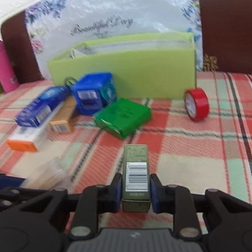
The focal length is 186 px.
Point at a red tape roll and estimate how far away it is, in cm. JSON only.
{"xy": [196, 105], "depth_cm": 23.7}
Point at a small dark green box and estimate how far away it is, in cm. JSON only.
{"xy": [136, 171], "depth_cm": 13.9}
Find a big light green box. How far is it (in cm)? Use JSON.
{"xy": [129, 71], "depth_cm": 29.6}
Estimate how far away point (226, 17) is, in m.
0.32
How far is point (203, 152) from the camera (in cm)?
21.2
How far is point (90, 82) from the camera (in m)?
0.28
